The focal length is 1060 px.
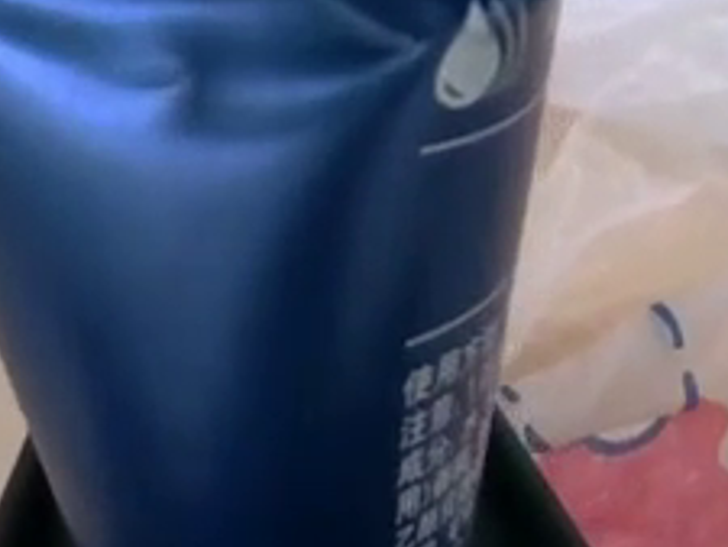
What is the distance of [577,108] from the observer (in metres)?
0.184

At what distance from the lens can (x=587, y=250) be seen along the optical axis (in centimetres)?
20.8

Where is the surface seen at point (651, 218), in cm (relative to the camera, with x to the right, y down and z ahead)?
(5.1, -0.9, 20.4)

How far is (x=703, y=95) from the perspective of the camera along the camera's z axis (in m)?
0.180

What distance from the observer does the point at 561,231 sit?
208 mm

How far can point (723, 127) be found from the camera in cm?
18.4

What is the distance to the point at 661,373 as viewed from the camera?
7.99 inches

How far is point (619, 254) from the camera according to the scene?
0.207 m

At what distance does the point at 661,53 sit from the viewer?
0.175m

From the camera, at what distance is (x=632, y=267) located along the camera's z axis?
0.207m
